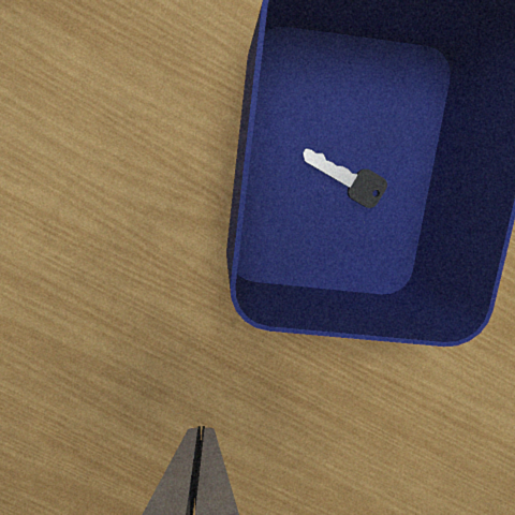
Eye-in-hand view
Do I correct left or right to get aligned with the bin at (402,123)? Right.
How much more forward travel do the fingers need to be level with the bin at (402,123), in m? 0.117 meters.
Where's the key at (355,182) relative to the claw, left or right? Right.
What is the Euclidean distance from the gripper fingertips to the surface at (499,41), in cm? 20.6 centimeters.
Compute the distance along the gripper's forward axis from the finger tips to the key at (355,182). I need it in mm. 113 millimeters.
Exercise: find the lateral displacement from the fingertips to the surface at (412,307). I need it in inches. 4.2 inches to the right.
